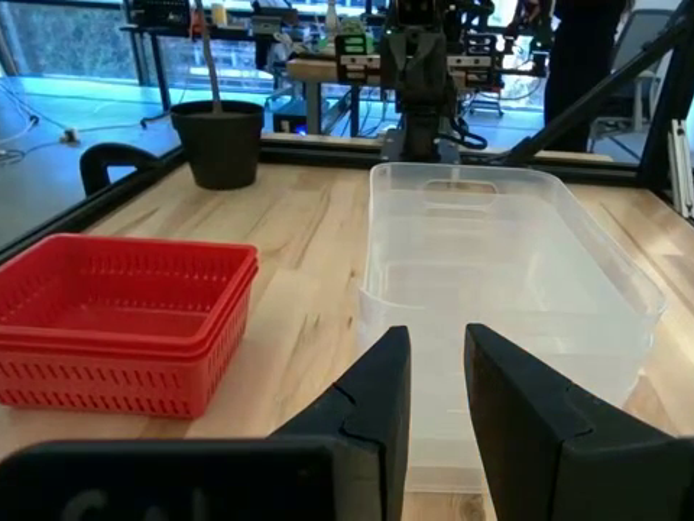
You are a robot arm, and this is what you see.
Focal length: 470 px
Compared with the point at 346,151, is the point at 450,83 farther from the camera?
no
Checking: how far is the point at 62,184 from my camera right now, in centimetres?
The z-distance from the camera to the point at 62,184 is 308 cm.
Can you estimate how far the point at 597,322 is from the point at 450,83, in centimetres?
The estimated distance from the point at 597,322 to the point at 450,83 is 55 cm.
